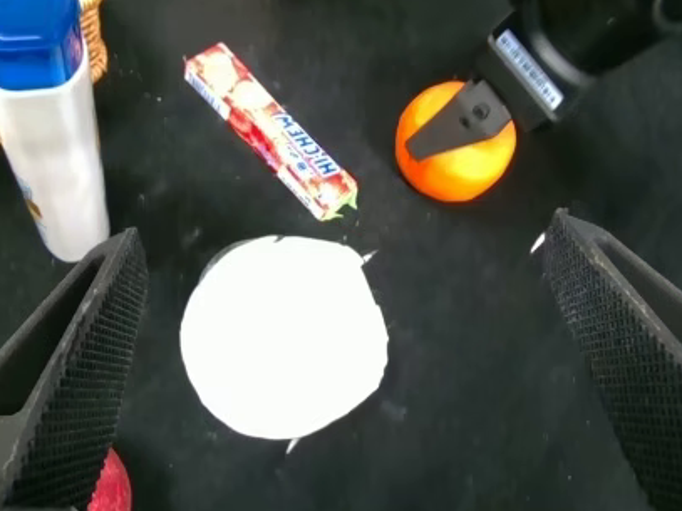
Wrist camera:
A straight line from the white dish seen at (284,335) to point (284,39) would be 8 in long.
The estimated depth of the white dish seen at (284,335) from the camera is 11 in.
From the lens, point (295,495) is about 11 in away.
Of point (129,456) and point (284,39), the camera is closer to point (129,456).
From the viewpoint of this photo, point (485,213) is 15 in away.
